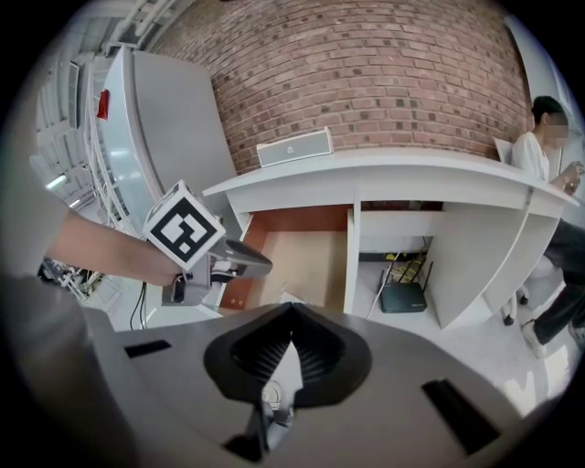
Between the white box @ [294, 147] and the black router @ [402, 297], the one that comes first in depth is the white box.
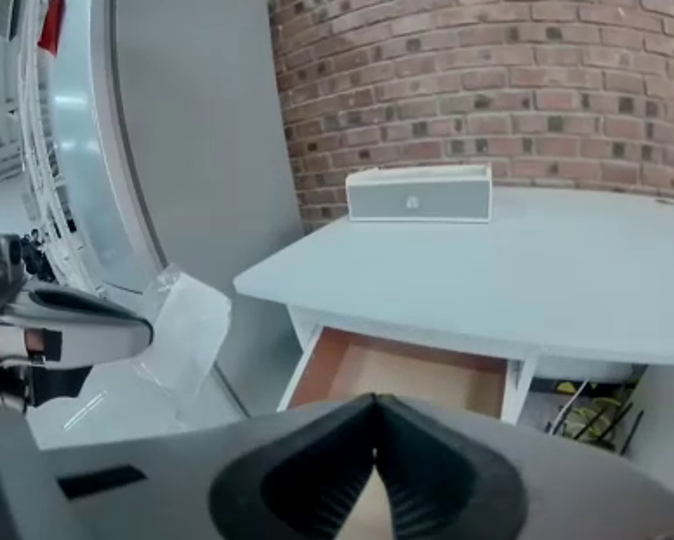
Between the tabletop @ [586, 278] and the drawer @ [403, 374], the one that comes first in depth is the tabletop.
